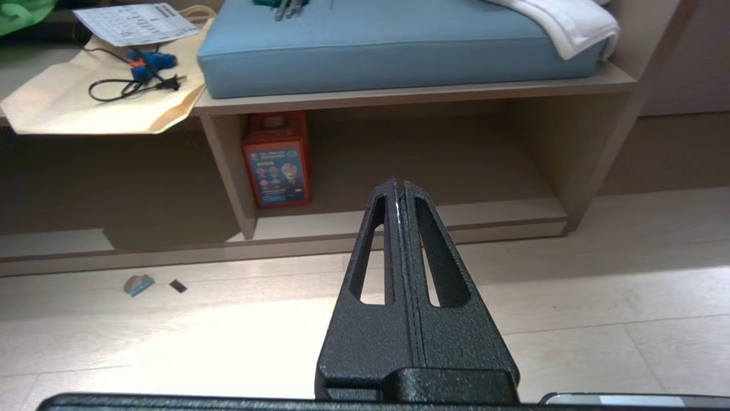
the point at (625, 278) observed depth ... 872mm
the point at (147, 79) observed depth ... 701mm
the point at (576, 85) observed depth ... 679mm
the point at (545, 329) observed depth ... 792mm
